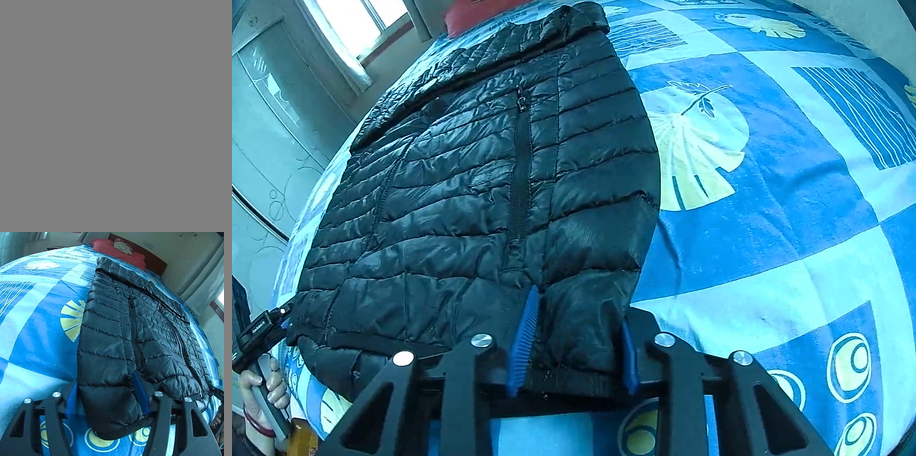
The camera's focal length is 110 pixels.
> How far is the black puffer jacket near <123, 338> located from the spot at pixel <104, 401>? Roughly is fine.
4 in
> So how far away from us is the spot at pixel <134, 258> in this picture? Roughly is fine.
44 in
> Range to the black puffer jacket near <123, 338>? Roughly is fine.
7 in
> Estimate the distance that separates the spot at pixel <153, 327> and the spot at pixel <71, 289>. Roughly is fine.
8 in
> The spot at pixel <180, 352> is how far from the camera? Roughly is fine.
9 in
> Which of the spot at pixel <37, 409> and the spot at pixel <116, 302> is at the front, depth-wise?
the spot at pixel <37, 409>
